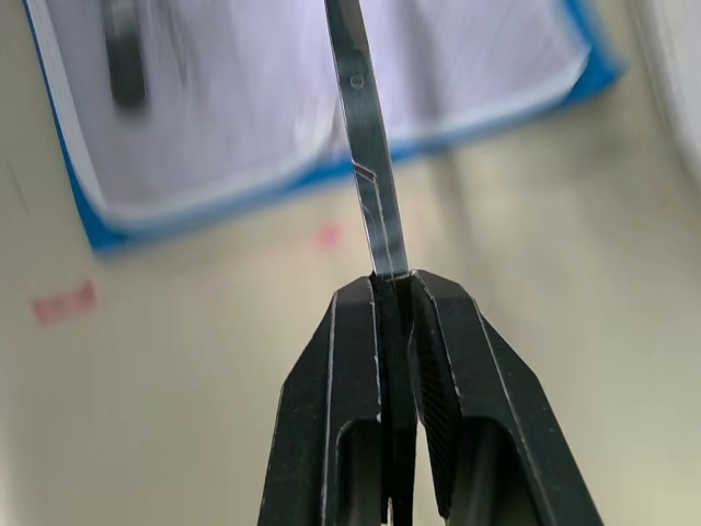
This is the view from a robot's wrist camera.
Which of the surface at (322, 149) or the thin flat metal instrument at (368, 166) is the shorter distance from the camera? Use a full sentence.

Of the two, the surface at (322, 149) and the thin flat metal instrument at (368, 166), the one nearest the camera is the thin flat metal instrument at (368, 166).

Which one is closer to the lens, the surface at (421, 171) or the surface at (377, 266), in this image? Use a full sentence.

Looking at the surface at (421, 171) and the surface at (377, 266), the camera sits closer to the surface at (377, 266).

Estimate depth: the surface at (635, 70). Use a full sentence.

The surface at (635, 70) lies at roughly 158 millimetres from the camera.

how far apart the thin flat metal instrument at (368, 166) and the surface at (19, 189)
Use a full sentence.

The surface at (19, 189) lies at a distance from the thin flat metal instrument at (368, 166) of about 127 millimetres.

How long would a straight line from the surface at (43, 207) to the surface at (635, 70) be? Use a full sentence.

distance from the surface at (43, 207) to the surface at (635, 70) is roughly 216 millimetres

how far away is the surface at (322, 149) from the surface at (377, 266)
Use a full sentence.

distance from the surface at (377, 266) to the surface at (322, 149) is roughly 67 millimetres

Can you estimate how far the surface at (85, 57) is from the surface at (421, 171)? Use a full sentence.

The Euclidean distance from the surface at (421, 171) to the surface at (85, 57) measures 121 millimetres.

